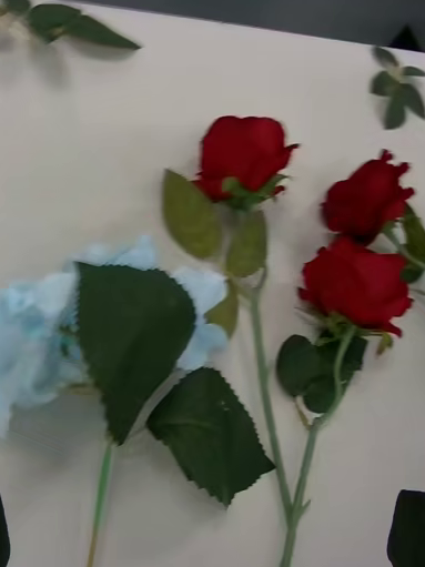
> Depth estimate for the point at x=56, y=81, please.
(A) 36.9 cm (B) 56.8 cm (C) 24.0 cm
(A) 36.9 cm
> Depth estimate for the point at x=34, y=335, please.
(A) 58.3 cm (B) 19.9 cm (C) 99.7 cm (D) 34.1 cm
(B) 19.9 cm
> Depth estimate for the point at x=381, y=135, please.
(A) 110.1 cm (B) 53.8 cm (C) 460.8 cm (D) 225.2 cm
(B) 53.8 cm
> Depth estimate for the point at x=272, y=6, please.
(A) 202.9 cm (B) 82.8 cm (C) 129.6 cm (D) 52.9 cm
(A) 202.9 cm
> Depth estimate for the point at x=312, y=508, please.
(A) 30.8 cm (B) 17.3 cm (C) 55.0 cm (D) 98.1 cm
(A) 30.8 cm
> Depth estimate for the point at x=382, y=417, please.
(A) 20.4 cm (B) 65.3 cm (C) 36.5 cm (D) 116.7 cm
(C) 36.5 cm
